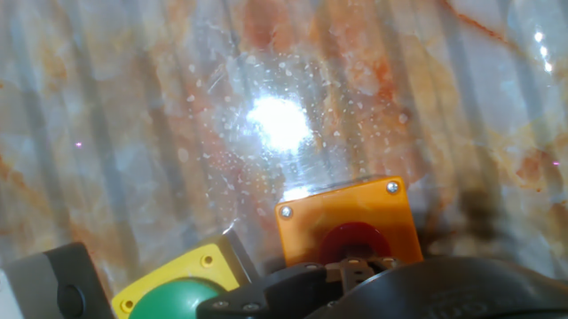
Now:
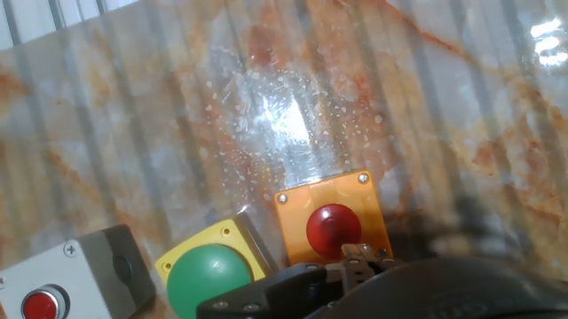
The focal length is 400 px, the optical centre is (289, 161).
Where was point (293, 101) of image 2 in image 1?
[297, 93]
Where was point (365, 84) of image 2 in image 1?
[387, 74]
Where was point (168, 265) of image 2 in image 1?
[129, 303]
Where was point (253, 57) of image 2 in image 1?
[249, 36]
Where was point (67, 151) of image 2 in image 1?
[10, 147]
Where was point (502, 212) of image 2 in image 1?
[551, 237]
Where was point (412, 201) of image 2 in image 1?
[443, 221]
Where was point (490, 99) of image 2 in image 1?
[539, 98]
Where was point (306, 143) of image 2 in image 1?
[312, 145]
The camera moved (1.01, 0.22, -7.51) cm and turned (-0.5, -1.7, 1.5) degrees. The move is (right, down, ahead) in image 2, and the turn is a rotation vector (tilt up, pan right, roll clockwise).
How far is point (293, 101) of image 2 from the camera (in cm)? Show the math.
In image 1: (297, 93)
Lens distortion: small
Corrected for the turn = (297, 93) rotated by (0.5, 1.7, -1.5) degrees = (307, 89)
Shift in x = 307 − 293 = 14 px
Pixels from centre = 307 − 289 = 18 px
Depth = (focal length × move right − pixels from centre × move ahead) ÷ shift = (400 × 1.01 − 18 × (-7.51)) ÷ 14 = (404 − (-135.18)) ÷ 14 = 539.18 ÷ 14 = 38.5 cm
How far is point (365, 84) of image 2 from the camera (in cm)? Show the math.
In image 1: (387, 74)
Lens distortion: small
Corrected for the turn = (387, 74) rotated by (0.5, 1.7, -1.5) degrees = (397, 67)
Shift in x = 397 − 365 = 32 px
Pixels from centre = 397 − 289 = 108 px
Depth = (focal length × move right − pixels from centre × move ahead) ÷ shift = (400 × 1.01 − 108 × (-7.51)) ÷ 32 = (404 − (-811.08)) ÷ 32 = 1215.08 ÷ 32 = 38.0 cm
